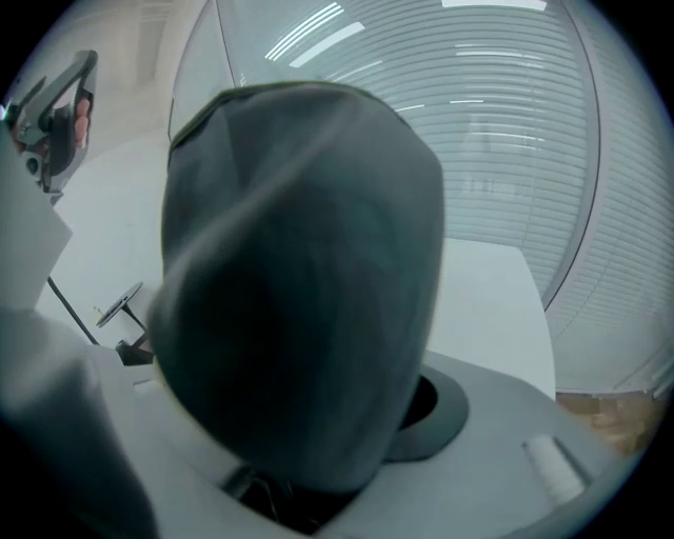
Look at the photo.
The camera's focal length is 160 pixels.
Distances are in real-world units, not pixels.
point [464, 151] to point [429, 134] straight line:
0.112 meters
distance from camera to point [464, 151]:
0.312 meters
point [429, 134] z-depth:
0.336 meters
